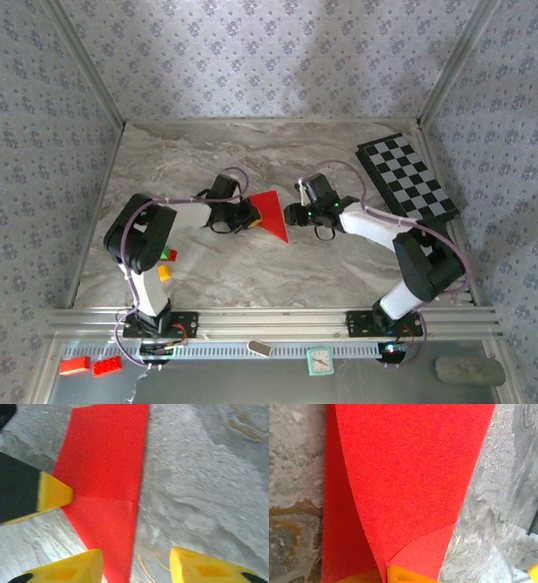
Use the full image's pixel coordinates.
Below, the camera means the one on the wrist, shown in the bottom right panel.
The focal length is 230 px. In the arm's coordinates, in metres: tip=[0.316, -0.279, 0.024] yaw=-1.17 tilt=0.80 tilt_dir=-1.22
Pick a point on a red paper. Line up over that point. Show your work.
Red paper: pixel (413, 441)
Spot straight below the gripper: (369, 566)
Offset right in the picture ≈ 0.024 m
Offset up in the picture ≈ 0.051 m
Picture right, in the arm's axes = (cos(yaw), sin(yaw)) = (cos(-1.17), sin(-1.17)) = (0.390, -0.921)
Picture up, in the arm's axes = (-sin(yaw), cos(yaw)) = (0.921, 0.390)
Move = offset right × picture right + offset up × picture up = 0.024 × (0.390, -0.921) + 0.051 × (0.921, 0.390) = (0.056, -0.002) m
New position = tip + move = (0.316, -0.279) + (0.056, -0.002) = (0.372, -0.281) m
Length of the move = √(0.056² + (-0.002)²) = 0.056 m
Already lined up (within 0.02 m)? 0.056 ≥ 0.02, so no
